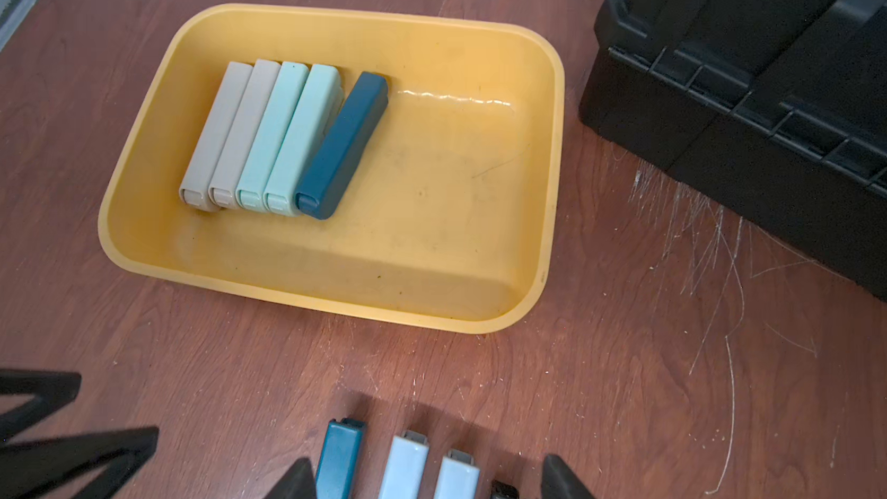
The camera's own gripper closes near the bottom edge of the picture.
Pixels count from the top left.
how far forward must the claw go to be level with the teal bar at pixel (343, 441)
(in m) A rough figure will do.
Approximately 0.12 m
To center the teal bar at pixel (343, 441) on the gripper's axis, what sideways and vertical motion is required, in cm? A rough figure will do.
7 cm left; 13 cm down
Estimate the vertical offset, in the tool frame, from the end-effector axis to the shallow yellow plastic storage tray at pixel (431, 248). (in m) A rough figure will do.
0.04 m down
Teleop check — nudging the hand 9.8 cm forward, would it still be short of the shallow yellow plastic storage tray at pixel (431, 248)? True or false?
True
